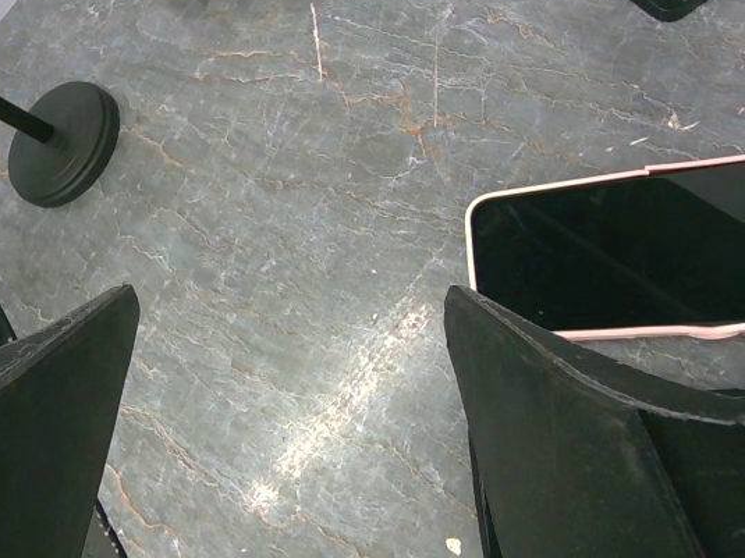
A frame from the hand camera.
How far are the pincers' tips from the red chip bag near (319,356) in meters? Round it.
I can't tell, because I don't see any red chip bag.

